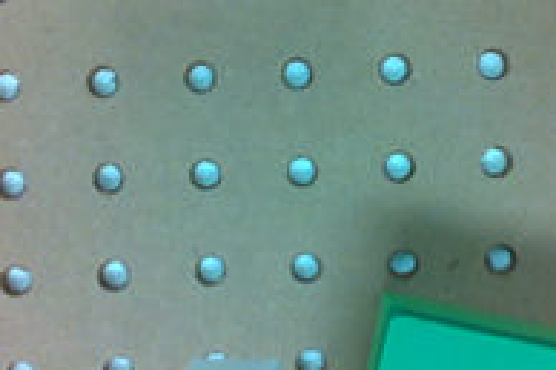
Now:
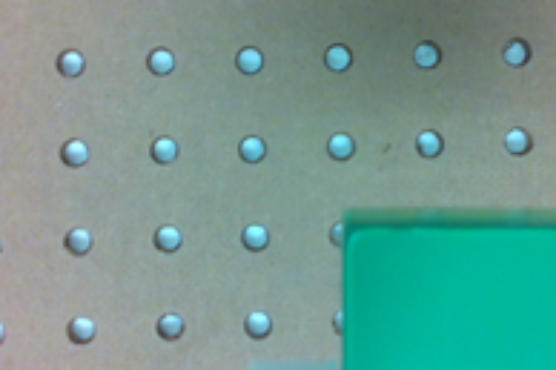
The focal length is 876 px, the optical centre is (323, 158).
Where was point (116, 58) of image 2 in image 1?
[157, 172]
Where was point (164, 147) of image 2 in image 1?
[210, 267]
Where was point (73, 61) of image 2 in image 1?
[110, 176]
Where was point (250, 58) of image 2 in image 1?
[302, 169]
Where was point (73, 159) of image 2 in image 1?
[111, 281]
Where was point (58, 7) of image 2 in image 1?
[94, 118]
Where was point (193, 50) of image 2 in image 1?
[240, 161]
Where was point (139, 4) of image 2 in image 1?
[181, 113]
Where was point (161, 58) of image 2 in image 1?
[206, 171]
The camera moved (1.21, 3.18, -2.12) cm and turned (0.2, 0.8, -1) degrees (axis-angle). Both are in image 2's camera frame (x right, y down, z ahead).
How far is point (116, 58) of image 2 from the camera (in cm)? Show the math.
In image 1: (157, 172)
Lens distortion: small
With the camera's turn undone = (157, 172) rotated by (-0.2, -0.8, 1) degrees = (144, 172)
Disparity in y = 172 - 58 = 114 px
Pixels from centre = 172 - 158 = 14 px
Depth = (focal length × move down - pixels from centre × move ahead) / disparity = (876 × 3.18 - 14 × (-2.12)) / 114 = (2785.68 - (-29.68)) / 114 = 2815.36 / 114 = 24.7 cm
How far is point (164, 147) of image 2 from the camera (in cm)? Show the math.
In image 1: (210, 267)
Lens distortion: small
With the camera's turn undone = (210, 267) rotated by (-0.2, -0.8, 1) degrees = (196, 268)
Disparity in y = 268 - 147 = 121 px
Pixels from centre = 268 - 158 = 110 px
Depth = (focal length × move down - pixels from centre × move ahead) / disparity = (876 × 3.18 - 110 × (-2.12)) / 121 = (2785.68 - (-233.2)) / 121 = 3018.88 / 121 = 24.9 cm
